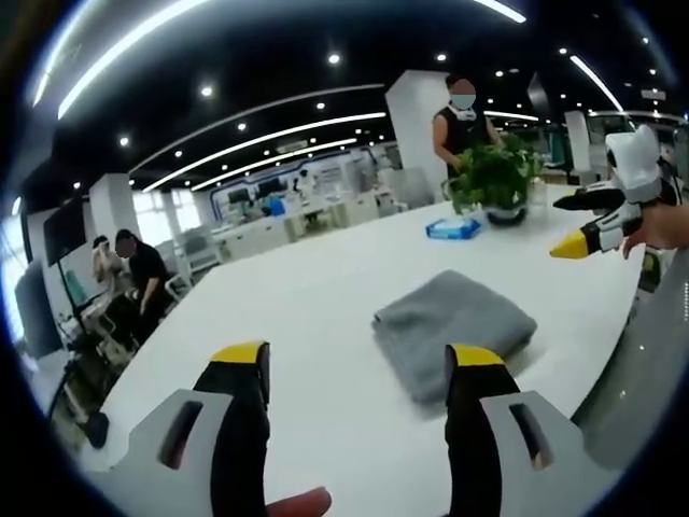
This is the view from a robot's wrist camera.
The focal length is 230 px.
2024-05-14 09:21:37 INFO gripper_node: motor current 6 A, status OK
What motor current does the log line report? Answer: 6 A
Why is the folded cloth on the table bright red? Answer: The folded cloth isn't red; it is grey.
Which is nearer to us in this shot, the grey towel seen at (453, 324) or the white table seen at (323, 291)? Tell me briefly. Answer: Closer: the grey towel
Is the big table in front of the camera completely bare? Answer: No, there are several things on it, including a folded cloth.
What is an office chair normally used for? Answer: It is normally used for sitting on, often while working at a desk.
